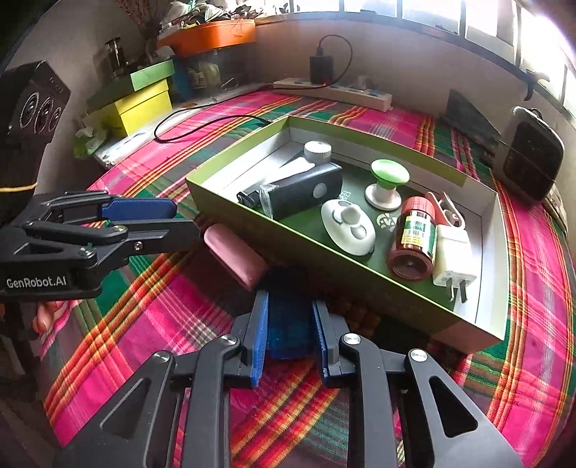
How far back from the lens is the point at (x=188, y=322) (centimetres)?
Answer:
12.4 cm
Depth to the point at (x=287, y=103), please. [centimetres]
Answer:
36.4 cm
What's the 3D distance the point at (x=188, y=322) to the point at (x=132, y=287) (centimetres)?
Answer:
6.3 cm
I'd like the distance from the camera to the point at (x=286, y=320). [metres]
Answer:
0.113 m
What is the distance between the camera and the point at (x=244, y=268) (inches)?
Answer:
4.9 in
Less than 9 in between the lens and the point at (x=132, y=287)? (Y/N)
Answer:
Y
